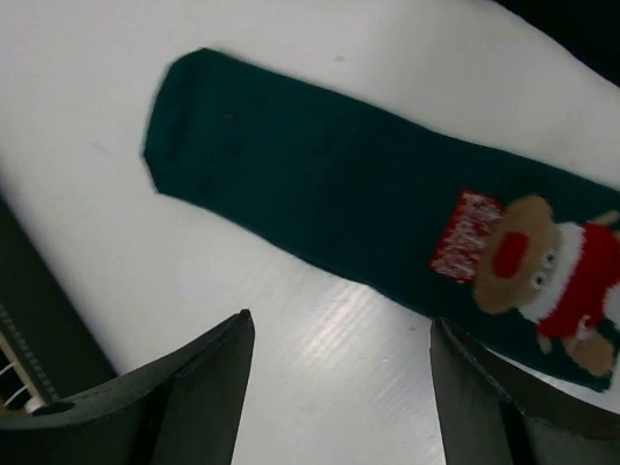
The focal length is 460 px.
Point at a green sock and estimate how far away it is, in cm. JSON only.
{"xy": [489, 239], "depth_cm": 20.9}
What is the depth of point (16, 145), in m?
0.30
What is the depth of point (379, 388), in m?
0.24
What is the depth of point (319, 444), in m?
0.25
